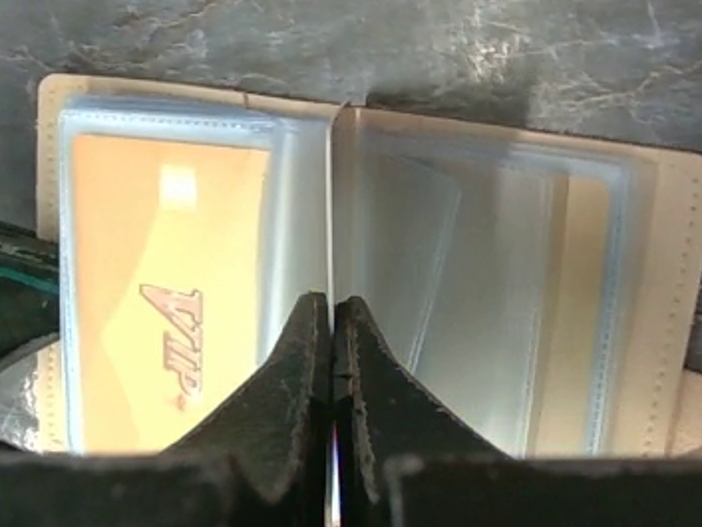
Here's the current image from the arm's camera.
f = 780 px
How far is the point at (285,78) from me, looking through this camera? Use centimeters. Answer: 18 centimetres
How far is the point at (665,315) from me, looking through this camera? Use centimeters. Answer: 15 centimetres
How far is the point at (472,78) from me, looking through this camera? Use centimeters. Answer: 16 centimetres
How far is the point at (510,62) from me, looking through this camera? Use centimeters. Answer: 15 centimetres
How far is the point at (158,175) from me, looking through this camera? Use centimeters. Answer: 18 centimetres
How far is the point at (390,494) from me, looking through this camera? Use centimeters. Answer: 4 centimetres
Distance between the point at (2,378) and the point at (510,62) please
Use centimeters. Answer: 19 centimetres
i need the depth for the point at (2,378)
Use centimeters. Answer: 25 centimetres
